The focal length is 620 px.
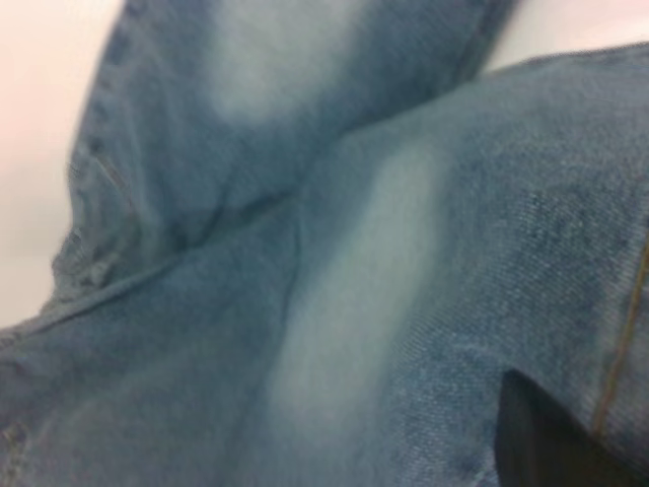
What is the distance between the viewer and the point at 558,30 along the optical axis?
0.885 ft

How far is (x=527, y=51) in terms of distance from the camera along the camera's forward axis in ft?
0.905
